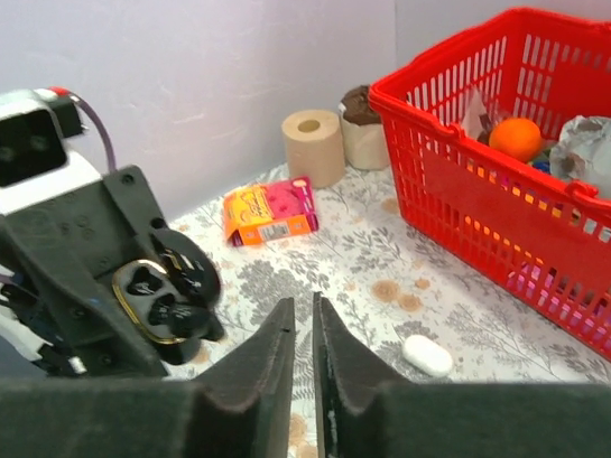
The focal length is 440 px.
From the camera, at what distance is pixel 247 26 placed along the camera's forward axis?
0.77 metres

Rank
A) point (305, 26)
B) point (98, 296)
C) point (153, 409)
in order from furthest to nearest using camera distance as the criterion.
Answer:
point (305, 26) > point (98, 296) > point (153, 409)

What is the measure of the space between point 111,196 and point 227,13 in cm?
59.8

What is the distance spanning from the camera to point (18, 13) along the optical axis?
59.6 centimetres

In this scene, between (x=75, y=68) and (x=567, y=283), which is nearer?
(x=567, y=283)

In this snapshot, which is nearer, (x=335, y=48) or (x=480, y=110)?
(x=480, y=110)

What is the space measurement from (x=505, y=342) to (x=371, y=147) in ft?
1.33

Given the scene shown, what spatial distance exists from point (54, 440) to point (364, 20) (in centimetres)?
96.8

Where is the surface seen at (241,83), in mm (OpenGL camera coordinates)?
(-117, 266, -819)

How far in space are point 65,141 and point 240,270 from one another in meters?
0.48

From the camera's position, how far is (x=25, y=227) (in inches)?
8.76

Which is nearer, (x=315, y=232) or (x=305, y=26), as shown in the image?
(x=315, y=232)

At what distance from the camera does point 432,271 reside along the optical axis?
0.66m

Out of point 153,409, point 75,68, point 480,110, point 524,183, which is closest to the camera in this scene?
point 153,409

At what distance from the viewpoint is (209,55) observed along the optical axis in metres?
0.76

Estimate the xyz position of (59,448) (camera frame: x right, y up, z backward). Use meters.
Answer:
(-0.018, -0.016, -0.031)

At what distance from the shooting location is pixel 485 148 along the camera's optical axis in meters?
0.47

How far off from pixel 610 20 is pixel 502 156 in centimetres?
32.7

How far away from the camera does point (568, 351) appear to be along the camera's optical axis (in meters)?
0.54

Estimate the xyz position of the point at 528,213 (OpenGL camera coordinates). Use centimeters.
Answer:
(24.3, 1.7, -47.8)

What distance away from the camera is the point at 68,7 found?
62.1 centimetres

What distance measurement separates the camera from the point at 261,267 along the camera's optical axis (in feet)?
2.35

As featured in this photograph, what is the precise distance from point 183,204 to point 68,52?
33.7 centimetres
